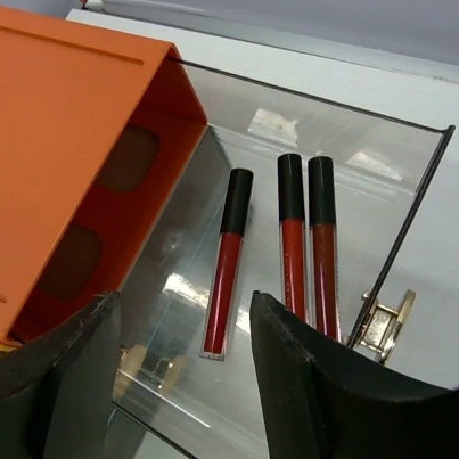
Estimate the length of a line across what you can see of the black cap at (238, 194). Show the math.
Real span ≈ 4.0 cm
Endpoints: (232, 232), (242, 169)
Span in the image = √((242 - 232)² + (232 - 169)²) = 64 px
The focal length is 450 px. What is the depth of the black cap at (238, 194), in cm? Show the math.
Depth = focal length × real span / span in the image = 450 × 4.0 / 64 = 28.1 cm
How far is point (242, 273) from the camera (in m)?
0.414
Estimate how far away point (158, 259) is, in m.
0.294
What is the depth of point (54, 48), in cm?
24.9
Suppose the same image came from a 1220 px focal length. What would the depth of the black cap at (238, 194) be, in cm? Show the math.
Depth = focal length × real span / span in the image = 1220 × 4.0 / 64 = 76.2 cm
